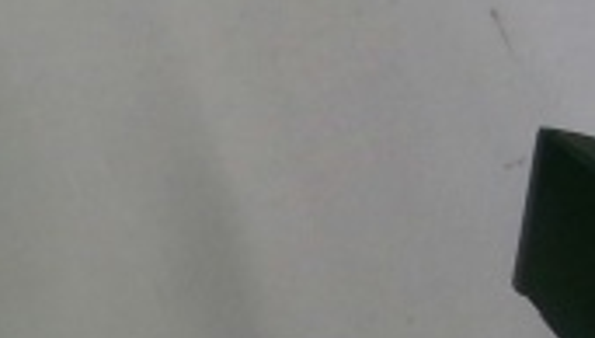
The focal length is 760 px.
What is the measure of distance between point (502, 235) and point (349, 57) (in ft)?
0.213

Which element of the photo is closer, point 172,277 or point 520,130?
point 172,277

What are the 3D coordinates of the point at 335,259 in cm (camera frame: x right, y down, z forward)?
(0.9, 2.5, 21.4)

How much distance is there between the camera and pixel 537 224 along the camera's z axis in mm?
109

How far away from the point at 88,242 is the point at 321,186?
0.067 meters

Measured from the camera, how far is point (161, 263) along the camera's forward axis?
0.679ft

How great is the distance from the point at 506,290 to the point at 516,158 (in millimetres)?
37

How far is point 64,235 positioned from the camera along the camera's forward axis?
0.204 m

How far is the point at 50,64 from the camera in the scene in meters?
0.210

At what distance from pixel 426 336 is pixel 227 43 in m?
0.098

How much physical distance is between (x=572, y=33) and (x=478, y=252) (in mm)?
71

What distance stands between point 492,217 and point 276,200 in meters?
0.060

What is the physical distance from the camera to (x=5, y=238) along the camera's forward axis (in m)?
0.201

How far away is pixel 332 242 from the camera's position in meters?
0.215

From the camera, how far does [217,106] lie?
0.707ft

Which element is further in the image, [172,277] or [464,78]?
[464,78]

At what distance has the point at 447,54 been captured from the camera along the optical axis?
22.8 cm

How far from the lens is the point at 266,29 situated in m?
0.221

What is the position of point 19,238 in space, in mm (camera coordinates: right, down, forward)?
(-77, 20, 202)

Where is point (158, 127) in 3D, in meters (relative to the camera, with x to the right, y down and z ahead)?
(-0.040, -0.012, 0.212)
